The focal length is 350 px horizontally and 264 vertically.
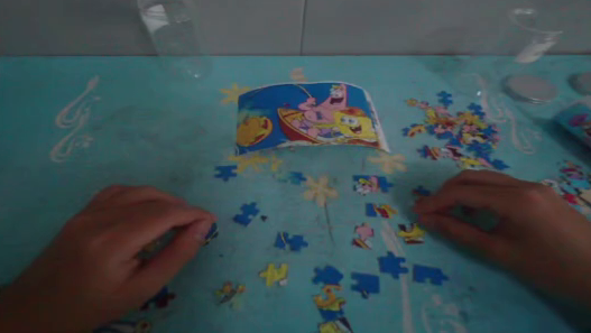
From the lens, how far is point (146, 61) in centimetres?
40.5

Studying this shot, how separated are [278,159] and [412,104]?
6.81 inches

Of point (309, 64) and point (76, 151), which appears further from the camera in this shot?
point (309, 64)

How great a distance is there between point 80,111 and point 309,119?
24.0 cm

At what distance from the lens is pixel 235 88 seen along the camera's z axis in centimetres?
37.9

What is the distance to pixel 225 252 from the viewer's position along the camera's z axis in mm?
293

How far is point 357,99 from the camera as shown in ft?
1.196

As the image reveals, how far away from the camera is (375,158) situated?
1.125ft

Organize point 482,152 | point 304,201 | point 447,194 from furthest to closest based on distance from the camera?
point 482,152, point 304,201, point 447,194

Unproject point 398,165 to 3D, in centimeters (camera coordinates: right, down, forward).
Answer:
(9.8, -0.3, 34.0)

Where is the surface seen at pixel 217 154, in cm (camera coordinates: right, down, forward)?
(-7.5, -1.7, 33.7)

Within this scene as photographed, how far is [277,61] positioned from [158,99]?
0.511 ft

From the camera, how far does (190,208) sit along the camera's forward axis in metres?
0.247

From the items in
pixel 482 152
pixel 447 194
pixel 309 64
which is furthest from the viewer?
pixel 309 64

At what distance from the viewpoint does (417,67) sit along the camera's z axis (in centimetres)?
41.5

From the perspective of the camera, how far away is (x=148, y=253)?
0.230 metres

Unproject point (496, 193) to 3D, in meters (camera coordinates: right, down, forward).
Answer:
(0.139, 0.023, 0.252)

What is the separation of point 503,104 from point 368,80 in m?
0.155

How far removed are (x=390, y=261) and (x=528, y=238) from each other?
0.331ft

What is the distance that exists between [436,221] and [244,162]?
174mm

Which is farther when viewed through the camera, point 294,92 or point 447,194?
point 294,92

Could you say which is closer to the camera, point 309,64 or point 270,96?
point 270,96

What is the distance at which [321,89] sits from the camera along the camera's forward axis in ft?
1.151
